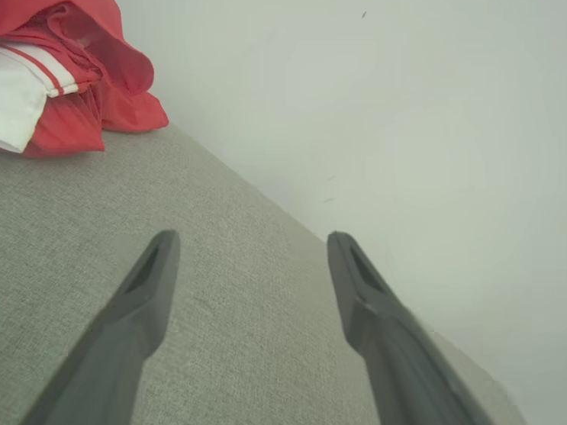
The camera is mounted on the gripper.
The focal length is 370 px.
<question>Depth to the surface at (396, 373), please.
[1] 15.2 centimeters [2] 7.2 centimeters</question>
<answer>[2] 7.2 centimeters</answer>
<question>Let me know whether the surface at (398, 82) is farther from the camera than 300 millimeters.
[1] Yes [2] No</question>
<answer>[1] Yes</answer>
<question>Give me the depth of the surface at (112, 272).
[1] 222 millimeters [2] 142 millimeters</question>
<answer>[1] 222 millimeters</answer>
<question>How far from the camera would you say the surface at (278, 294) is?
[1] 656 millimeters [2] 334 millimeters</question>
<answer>[2] 334 millimeters</answer>
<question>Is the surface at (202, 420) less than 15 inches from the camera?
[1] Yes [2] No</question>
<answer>[1] Yes</answer>
